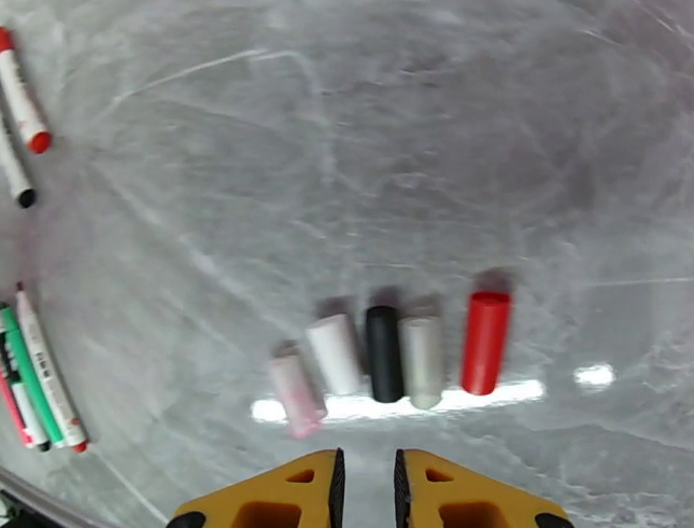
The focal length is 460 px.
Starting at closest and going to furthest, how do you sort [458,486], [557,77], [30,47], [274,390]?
1. [458,486]
2. [557,77]
3. [274,390]
4. [30,47]

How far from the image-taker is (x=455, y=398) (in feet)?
0.60

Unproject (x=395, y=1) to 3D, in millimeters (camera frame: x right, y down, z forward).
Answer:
(19, -105, 160)

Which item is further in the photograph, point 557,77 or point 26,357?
point 26,357

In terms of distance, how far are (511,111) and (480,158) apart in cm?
2.2

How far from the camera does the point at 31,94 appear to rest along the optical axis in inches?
9.43

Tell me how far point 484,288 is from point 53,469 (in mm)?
409

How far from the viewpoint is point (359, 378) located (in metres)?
0.18

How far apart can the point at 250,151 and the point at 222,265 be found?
0.05 meters

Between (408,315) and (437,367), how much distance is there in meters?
0.03

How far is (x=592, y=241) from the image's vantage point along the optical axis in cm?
15.5

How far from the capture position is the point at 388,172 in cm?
17.5

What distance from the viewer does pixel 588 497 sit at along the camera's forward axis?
0.17 metres

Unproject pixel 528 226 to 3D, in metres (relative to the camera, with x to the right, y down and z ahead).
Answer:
(0.068, -0.014, 0.162)

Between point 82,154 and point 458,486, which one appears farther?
point 82,154

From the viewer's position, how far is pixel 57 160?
237 millimetres

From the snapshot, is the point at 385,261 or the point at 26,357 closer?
the point at 385,261

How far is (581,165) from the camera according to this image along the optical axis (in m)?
0.15

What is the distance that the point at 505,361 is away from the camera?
6.87 inches

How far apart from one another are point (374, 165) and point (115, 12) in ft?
0.59

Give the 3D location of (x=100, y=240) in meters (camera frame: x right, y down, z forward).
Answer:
(-0.142, -0.012, 0.233)

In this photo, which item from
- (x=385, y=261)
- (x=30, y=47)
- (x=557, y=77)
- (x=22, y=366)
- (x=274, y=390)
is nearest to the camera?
(x=557, y=77)

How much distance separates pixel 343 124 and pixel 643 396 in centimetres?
17.2
